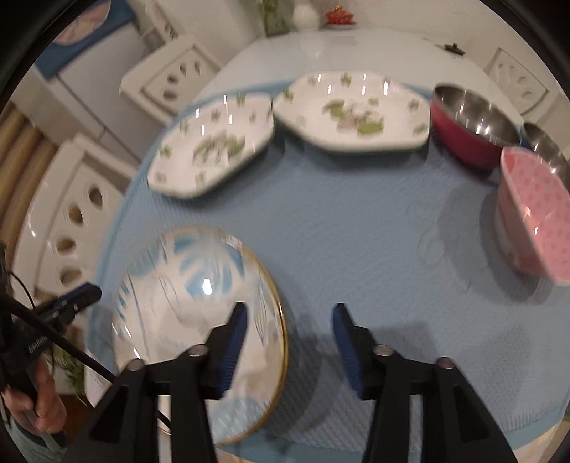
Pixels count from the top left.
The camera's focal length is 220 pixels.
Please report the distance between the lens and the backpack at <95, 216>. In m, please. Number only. backpack not found
